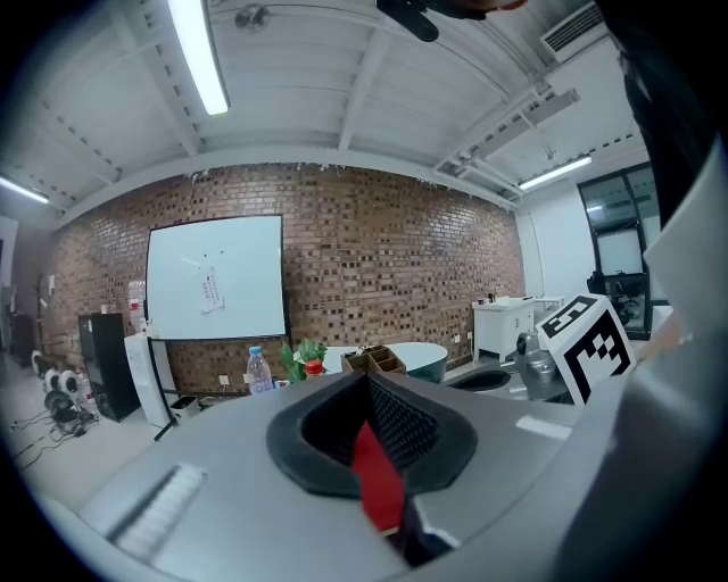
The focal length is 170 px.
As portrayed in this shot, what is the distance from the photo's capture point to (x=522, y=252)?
2713mm

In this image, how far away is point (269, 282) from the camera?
3.697ft

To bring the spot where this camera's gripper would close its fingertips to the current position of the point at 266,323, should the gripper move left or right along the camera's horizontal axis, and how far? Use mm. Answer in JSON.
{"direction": "left", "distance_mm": 692}

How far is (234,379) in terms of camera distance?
4.160 feet

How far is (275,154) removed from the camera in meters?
1.425

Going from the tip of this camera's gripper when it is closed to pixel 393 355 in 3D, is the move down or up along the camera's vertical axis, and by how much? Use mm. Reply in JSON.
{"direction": "down", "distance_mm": 210}

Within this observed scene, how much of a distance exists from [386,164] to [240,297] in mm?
2079

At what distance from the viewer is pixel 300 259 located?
148.9cm

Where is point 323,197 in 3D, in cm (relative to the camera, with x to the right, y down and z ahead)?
(-39.8, -91.4, 157.6)

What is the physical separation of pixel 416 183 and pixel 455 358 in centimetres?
232.7

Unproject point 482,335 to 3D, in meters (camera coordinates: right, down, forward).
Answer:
(1.597, 0.638, 1.986)

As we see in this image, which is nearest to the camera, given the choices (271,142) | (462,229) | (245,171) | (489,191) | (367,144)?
(245,171)

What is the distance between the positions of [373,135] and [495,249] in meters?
2.460

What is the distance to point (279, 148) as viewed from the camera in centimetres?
143.5

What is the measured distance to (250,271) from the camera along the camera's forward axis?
1.089 meters

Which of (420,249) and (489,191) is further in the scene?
(489,191)

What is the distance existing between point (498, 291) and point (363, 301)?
89.98 inches

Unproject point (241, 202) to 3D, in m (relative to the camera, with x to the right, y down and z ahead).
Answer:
(-1.153, -0.813, 1.329)

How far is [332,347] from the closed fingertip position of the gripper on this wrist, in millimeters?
1509

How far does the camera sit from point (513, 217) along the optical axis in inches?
105.87

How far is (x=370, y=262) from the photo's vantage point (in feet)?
5.542

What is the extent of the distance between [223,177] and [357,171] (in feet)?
4.686

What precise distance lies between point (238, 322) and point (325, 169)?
1672 millimetres

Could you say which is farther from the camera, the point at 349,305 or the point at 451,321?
the point at 451,321

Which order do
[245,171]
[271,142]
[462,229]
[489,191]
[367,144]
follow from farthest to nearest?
[489,191] → [462,229] → [367,144] → [271,142] → [245,171]

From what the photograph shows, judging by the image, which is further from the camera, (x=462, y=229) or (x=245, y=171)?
(x=462, y=229)

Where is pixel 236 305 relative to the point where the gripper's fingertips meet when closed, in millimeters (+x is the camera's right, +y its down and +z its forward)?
(-906, 65, 936)
